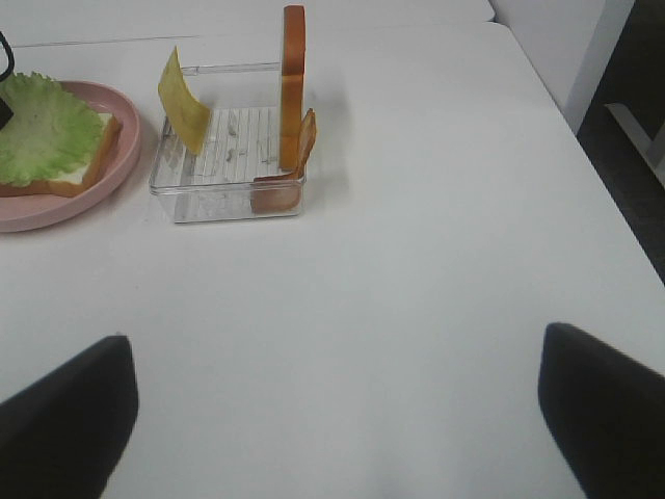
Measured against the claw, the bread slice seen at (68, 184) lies left.
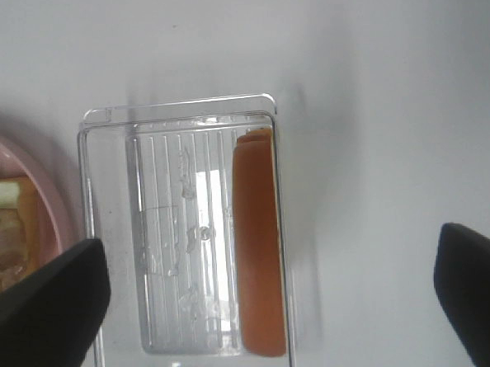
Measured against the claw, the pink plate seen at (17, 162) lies left.
